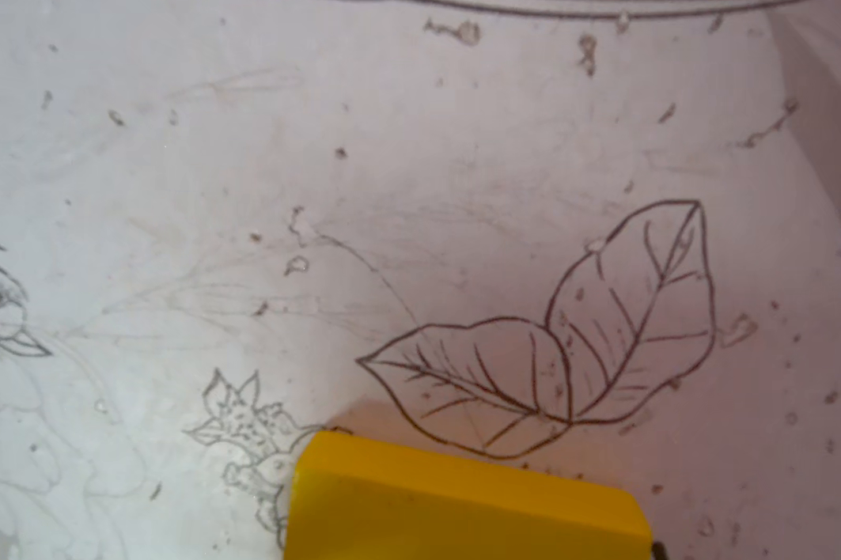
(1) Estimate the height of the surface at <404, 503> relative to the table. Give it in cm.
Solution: About 1.5 centimeters
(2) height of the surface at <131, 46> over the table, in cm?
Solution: About 0.0 centimeters
